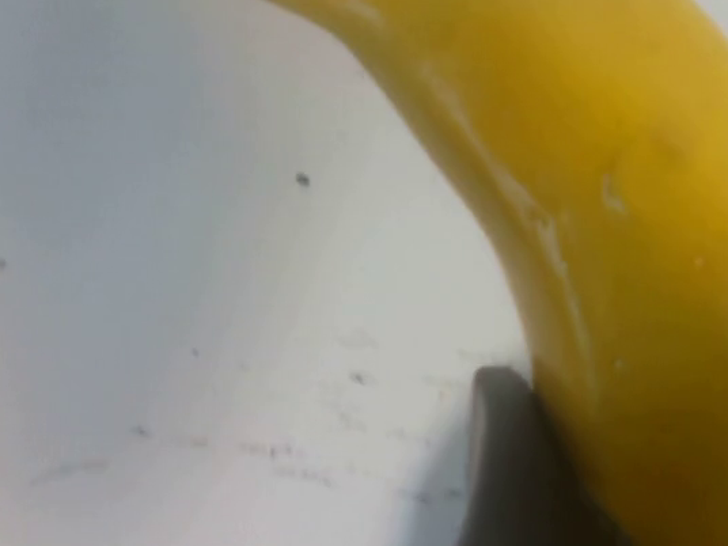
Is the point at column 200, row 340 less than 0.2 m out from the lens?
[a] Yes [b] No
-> [b] No
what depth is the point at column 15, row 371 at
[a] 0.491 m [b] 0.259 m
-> [b] 0.259 m
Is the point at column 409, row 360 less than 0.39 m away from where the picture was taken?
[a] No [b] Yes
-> [b] Yes
